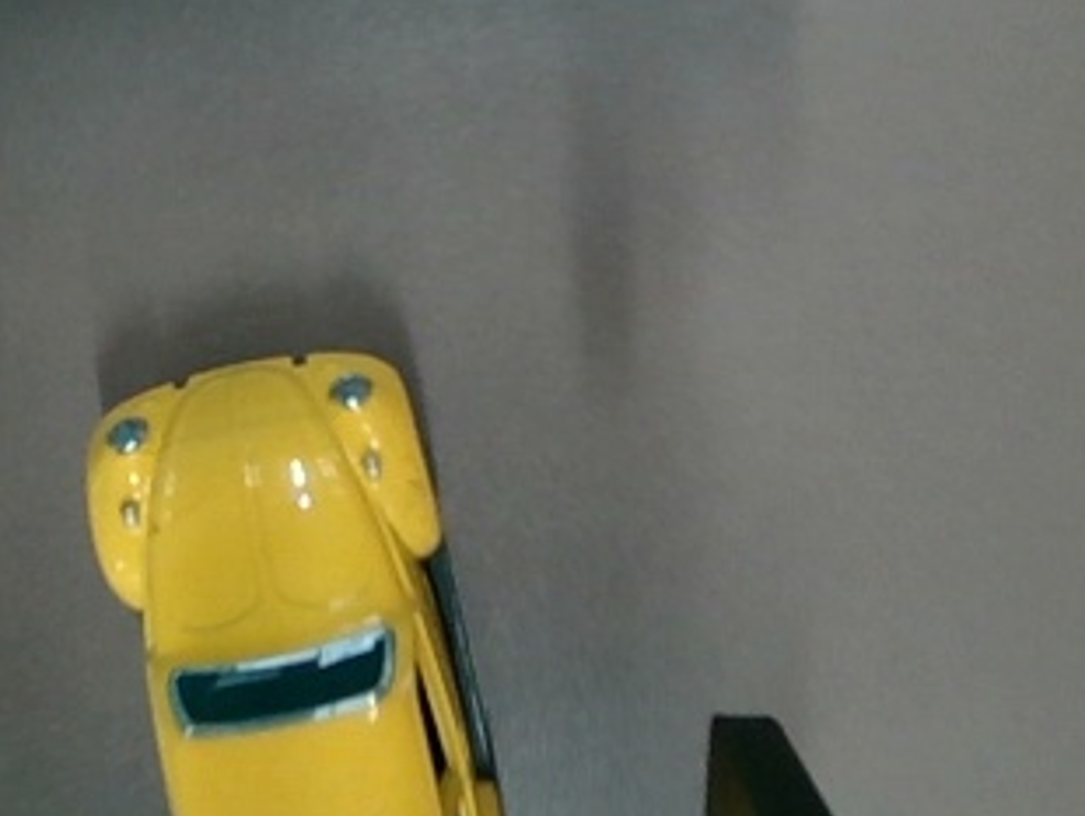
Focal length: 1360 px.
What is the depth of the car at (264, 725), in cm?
18.5
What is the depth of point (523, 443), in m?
0.202
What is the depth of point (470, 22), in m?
0.192
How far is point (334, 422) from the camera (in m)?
0.184
